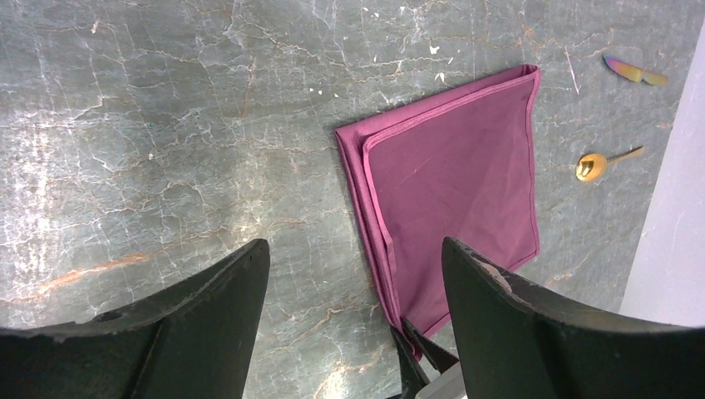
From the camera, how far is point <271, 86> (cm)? 24.5
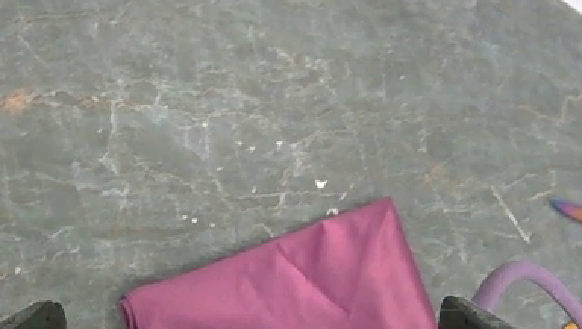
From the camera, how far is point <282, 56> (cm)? 53.4
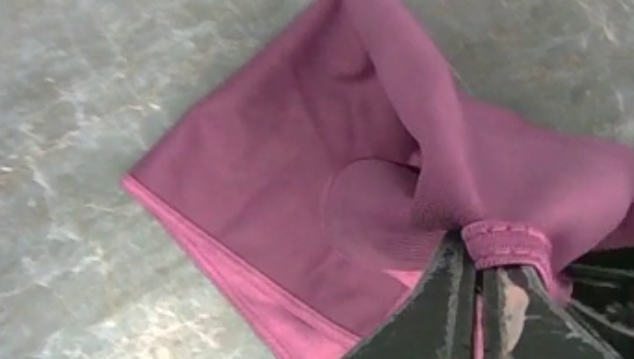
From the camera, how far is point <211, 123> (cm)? 45.9
